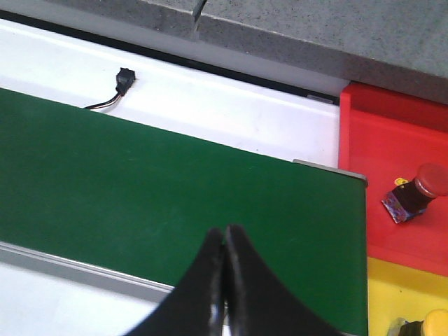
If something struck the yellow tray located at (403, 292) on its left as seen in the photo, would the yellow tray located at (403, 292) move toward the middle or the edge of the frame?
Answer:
the edge
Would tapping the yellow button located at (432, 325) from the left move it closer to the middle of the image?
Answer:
no
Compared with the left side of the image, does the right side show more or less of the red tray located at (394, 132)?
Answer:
more
